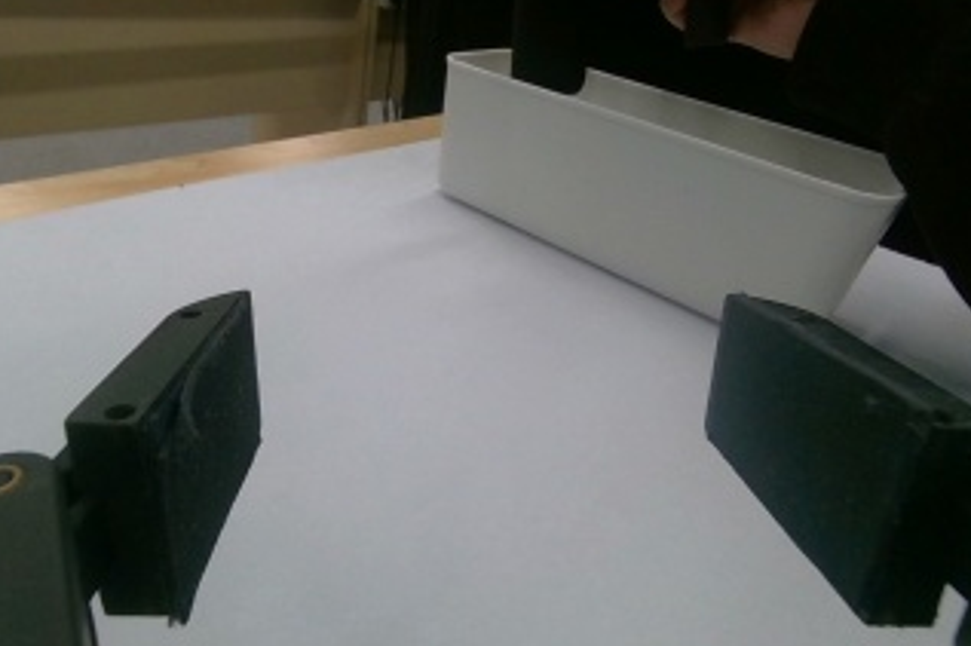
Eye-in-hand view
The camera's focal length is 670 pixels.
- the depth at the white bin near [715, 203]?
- about 352 mm
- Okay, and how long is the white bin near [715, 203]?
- about 257 mm
